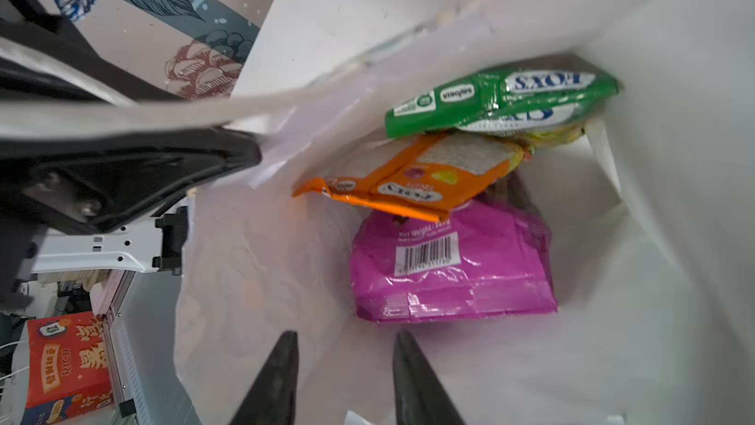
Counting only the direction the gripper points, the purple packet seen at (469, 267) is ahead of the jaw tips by 9 centimetres.
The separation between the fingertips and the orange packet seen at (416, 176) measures 12 centimetres.
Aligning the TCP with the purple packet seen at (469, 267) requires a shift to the right.
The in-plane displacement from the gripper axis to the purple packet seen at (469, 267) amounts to 8 centimetres to the right and 6 centimetres down.
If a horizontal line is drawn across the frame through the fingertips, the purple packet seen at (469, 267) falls above it.
